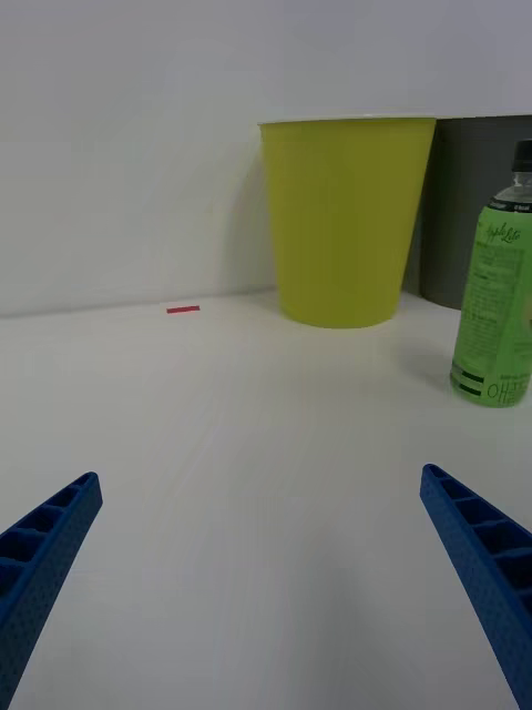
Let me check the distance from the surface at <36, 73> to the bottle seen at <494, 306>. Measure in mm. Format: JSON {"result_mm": 547}
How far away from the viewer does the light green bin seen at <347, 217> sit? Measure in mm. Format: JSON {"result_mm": 464}
